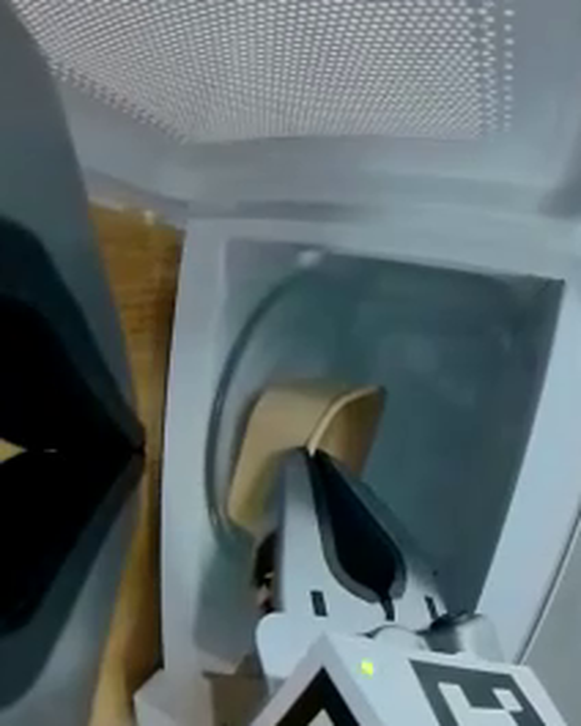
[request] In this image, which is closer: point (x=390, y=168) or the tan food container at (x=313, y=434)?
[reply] point (x=390, y=168)
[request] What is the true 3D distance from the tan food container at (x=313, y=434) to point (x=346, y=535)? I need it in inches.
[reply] I'd say 2.2 inches.
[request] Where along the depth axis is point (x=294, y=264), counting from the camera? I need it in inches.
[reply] Its depth is about 11.0 inches.
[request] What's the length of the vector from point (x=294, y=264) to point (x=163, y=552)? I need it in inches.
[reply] Somewhere around 8.4 inches.
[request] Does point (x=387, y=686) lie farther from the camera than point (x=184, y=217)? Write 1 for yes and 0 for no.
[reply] 0
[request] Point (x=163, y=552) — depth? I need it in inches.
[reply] About 10.3 inches.
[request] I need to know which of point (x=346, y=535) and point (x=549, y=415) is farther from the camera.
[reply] It's point (x=346, y=535).
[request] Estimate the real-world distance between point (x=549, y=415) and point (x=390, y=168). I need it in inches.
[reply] Roughly 4.6 inches.
